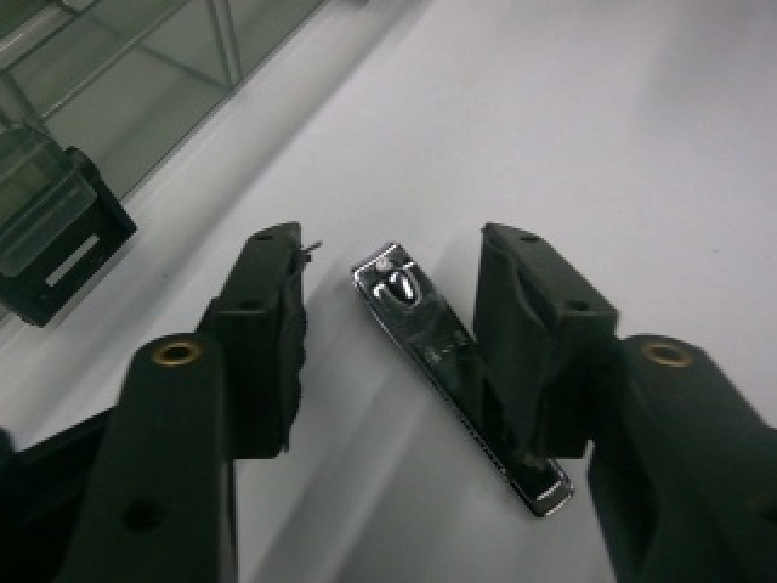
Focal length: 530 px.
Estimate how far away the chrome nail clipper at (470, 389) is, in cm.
9.8
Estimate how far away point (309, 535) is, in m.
0.090
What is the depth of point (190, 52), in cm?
11.3
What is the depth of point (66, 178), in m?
0.088
